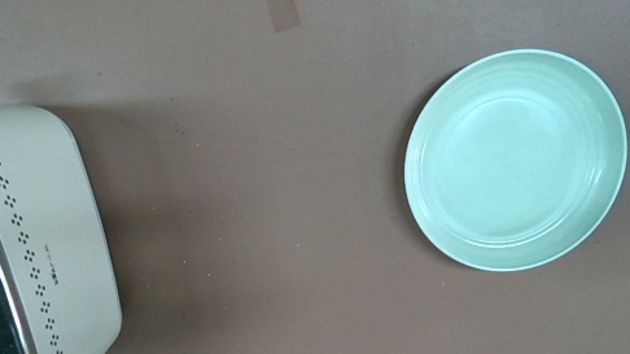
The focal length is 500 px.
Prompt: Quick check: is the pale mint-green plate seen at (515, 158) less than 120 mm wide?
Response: No.

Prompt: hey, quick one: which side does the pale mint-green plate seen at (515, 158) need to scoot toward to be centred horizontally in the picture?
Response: Left.

